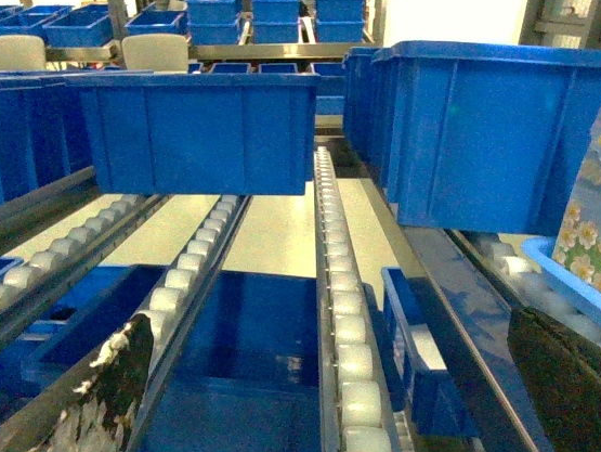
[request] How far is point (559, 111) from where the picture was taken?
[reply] Approximately 383 millimeters.
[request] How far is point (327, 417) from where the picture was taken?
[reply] Approximately 248 millimeters.
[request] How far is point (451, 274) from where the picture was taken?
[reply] Approximately 336 millimeters.
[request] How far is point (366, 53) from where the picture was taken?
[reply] Approximately 700 millimeters.
